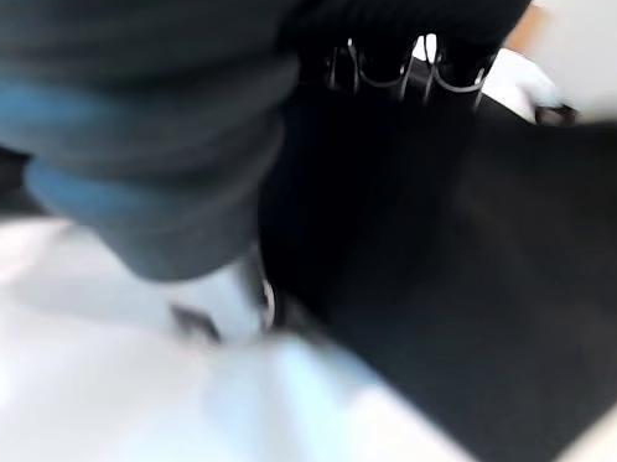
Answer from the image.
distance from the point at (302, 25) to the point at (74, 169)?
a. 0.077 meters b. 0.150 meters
a. 0.077 meters

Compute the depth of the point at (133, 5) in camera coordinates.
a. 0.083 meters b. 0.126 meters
a. 0.083 meters

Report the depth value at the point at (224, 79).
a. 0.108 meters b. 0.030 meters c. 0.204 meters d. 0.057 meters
a. 0.108 meters

